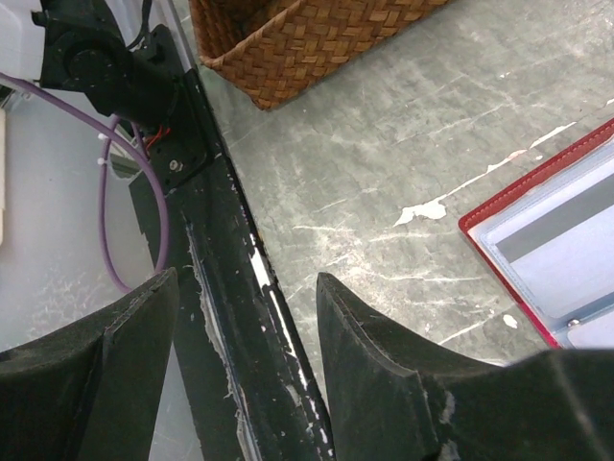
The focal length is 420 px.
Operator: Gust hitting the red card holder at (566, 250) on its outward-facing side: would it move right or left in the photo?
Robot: left
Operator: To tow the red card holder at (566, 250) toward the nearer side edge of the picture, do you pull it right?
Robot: yes
